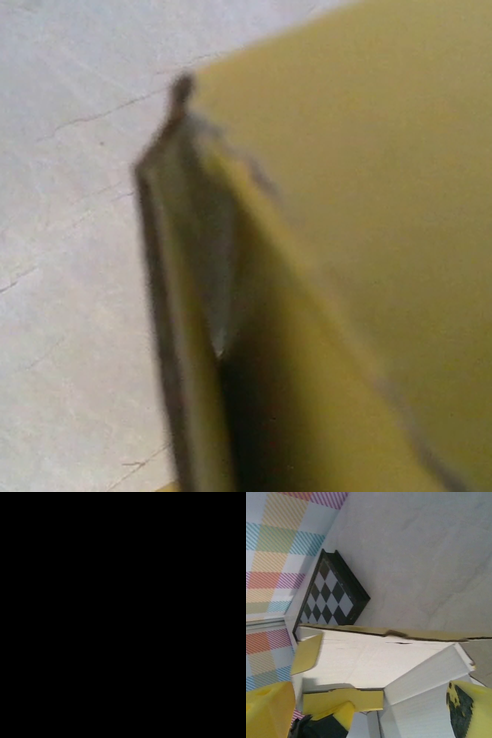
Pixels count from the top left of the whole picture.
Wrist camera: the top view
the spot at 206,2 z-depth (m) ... 0.251
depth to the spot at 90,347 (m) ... 0.210
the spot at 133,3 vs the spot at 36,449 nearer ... spot at 36,449
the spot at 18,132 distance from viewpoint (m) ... 0.210
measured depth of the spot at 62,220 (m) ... 0.213
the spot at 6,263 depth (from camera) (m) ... 0.202
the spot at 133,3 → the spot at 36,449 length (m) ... 0.173
